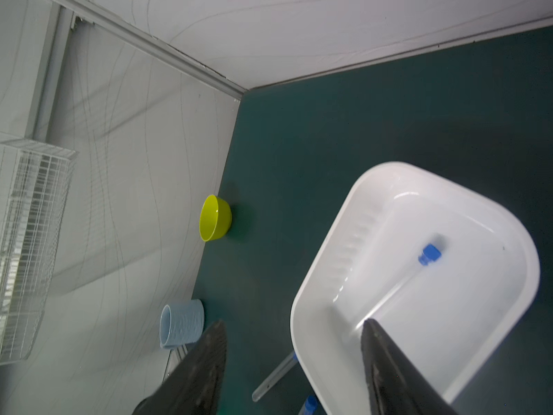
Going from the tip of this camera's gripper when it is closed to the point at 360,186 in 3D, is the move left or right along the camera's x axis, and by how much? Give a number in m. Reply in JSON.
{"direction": "right", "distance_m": 0.088}

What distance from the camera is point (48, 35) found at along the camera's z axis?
47.2 centimetres

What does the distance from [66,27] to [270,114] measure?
1.425 ft

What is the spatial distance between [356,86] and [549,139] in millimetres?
243

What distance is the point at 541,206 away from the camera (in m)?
0.19

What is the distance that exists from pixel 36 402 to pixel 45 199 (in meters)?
0.48

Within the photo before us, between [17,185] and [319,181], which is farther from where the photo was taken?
[17,185]

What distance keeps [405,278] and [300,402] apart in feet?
0.79

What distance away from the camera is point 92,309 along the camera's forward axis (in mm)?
635

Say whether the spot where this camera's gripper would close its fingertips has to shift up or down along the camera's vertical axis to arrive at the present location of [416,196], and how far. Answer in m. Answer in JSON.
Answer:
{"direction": "up", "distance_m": 0.060}

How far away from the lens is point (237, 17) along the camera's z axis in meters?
0.39

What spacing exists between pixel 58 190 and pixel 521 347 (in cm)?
77.9

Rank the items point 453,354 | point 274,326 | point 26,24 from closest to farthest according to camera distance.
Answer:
point 453,354
point 274,326
point 26,24

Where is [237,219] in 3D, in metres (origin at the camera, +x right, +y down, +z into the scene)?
(-0.094, 0.026, 0.592)

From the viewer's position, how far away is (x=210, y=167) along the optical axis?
708 millimetres

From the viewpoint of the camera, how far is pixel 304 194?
41.8 cm

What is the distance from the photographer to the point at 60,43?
484 millimetres

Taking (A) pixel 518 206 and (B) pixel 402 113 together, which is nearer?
(A) pixel 518 206

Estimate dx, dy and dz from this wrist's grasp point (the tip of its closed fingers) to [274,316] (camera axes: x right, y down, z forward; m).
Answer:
(-0.008, 0.134, 0.330)

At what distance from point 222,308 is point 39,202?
0.44m

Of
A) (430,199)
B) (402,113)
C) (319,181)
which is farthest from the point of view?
(319,181)

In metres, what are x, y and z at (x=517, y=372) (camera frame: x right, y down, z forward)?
(0.200, 0.128, 0.184)

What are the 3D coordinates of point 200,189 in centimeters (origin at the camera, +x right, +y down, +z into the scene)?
(-22.3, -5.2, 70.9)

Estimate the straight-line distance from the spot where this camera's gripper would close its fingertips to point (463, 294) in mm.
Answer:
217

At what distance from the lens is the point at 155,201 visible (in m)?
0.65

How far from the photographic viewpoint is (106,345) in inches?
26.42

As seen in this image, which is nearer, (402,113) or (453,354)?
(453,354)
